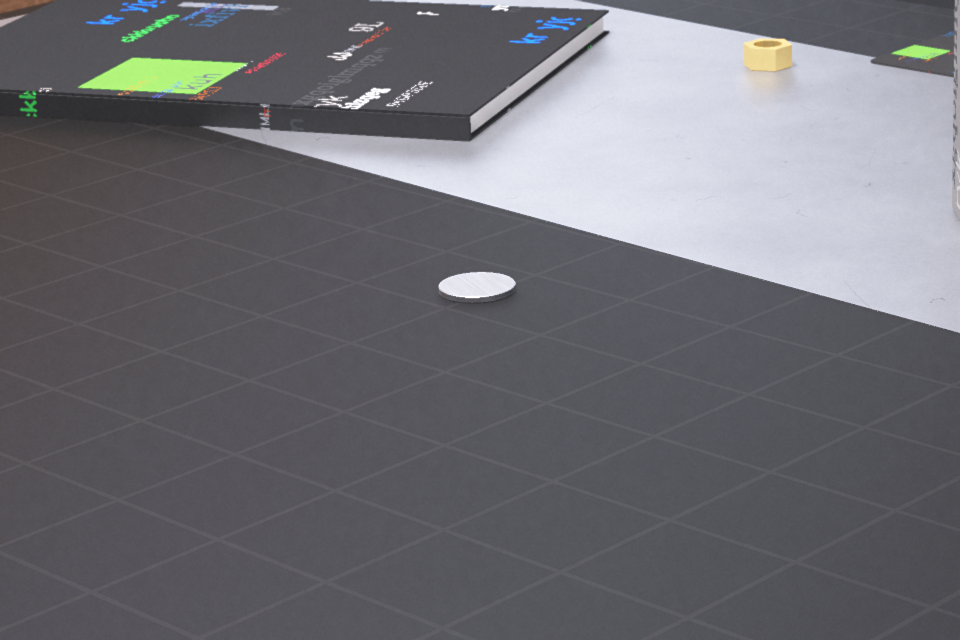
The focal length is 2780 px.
The front-to-back separation from the coin at [477, 287] back to the nut at [767, 54] is 0.225 metres.
The real-world distance between point [47, 212] and the nut at [767, 54] is approximately 0.285 metres.
In camera coordinates, point [279, 118] has a depth of 0.983 metres.
